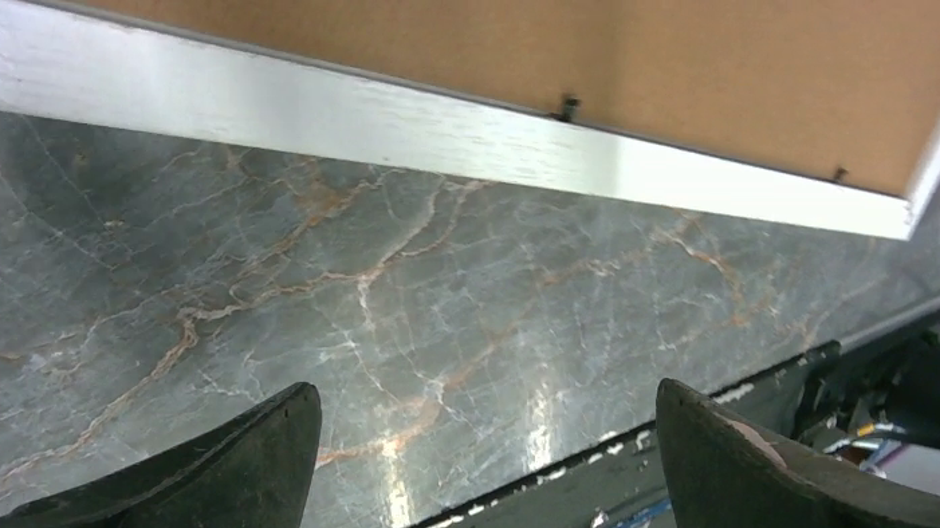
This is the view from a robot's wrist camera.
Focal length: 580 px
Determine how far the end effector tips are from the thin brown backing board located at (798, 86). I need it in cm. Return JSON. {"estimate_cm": 16.5}
